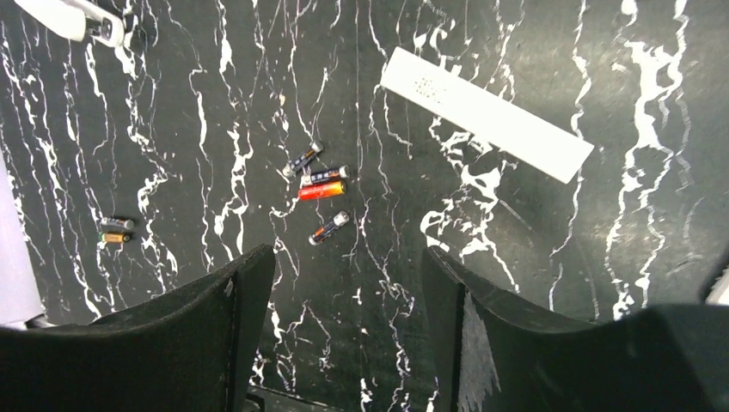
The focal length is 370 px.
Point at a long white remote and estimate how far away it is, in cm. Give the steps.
Pixel: (532, 139)
Endpoints: (387, 66), (580, 165)
Apparent size = sqrt((580 - 387)^2 + (165 - 66)^2) = 217 px
Physical size ≈ 15.1 cm
Distance from the camera = focal length * physical size / apparent size = 370 * 15.1 / 217 = 25.7 cm
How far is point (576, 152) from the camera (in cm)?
24.7
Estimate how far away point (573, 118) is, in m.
0.243
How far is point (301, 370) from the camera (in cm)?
38.3
